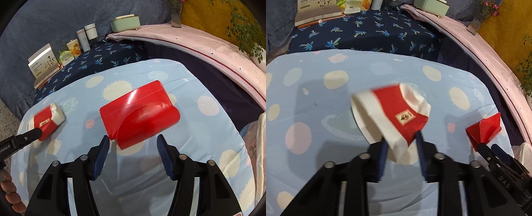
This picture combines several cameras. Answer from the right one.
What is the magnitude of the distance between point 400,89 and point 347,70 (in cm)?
11.1

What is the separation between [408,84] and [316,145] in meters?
0.18

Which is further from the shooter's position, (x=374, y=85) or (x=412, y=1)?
(x=412, y=1)

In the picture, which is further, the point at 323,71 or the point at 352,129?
the point at 323,71

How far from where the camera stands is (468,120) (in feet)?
0.71

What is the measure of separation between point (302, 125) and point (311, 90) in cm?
6.1

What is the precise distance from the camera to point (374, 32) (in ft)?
1.16

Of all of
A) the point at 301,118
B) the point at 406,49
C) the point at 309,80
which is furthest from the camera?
the point at 406,49

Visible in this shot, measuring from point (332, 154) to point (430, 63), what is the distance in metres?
0.28

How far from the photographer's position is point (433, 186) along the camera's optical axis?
0.441 feet

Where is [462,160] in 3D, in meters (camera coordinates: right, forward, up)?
(0.105, 0.166, -0.089)

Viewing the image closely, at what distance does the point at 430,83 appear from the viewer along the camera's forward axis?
0.24 metres

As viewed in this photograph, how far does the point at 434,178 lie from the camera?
0.218 ft

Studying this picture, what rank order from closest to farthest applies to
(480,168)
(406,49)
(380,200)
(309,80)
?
(480,168) → (380,200) → (309,80) → (406,49)

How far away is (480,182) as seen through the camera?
46mm

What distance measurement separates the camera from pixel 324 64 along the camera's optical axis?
191 millimetres

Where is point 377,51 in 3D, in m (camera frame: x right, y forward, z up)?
(-0.077, 0.398, 0.205)

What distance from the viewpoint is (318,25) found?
11.58 inches

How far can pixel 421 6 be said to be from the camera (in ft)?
1.65

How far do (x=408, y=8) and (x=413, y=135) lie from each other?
0.76 m

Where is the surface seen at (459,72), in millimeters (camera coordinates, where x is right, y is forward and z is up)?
(176, 308, 102)

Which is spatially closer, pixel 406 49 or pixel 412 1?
pixel 406 49

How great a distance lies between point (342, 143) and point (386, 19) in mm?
559
